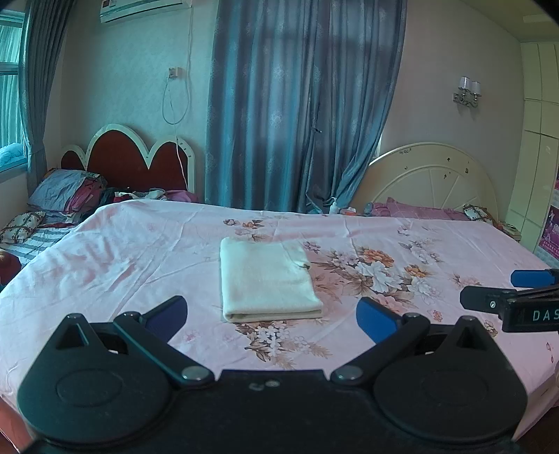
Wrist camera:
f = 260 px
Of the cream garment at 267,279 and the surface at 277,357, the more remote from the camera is the cream garment at 267,279.
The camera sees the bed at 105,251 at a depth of 0.563 metres.
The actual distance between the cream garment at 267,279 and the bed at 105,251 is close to 0.423 metres.
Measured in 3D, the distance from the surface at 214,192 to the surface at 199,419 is 1.976 metres.
